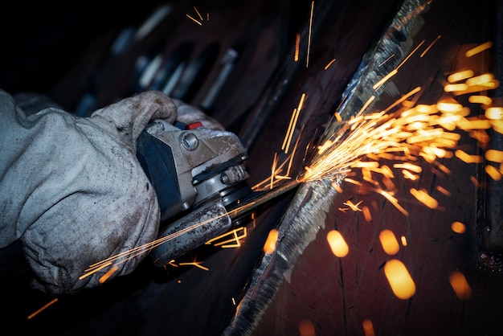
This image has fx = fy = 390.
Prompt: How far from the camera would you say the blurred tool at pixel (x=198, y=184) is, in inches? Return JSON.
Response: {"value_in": 15}

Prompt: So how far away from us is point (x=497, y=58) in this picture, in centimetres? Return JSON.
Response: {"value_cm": 34}

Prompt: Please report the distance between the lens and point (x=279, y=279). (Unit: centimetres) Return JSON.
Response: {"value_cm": 32}

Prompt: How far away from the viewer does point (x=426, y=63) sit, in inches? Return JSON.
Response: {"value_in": 14}

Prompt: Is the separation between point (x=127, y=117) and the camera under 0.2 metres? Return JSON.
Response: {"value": false}

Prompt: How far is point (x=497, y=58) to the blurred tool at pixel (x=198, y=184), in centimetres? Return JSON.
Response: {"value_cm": 29}

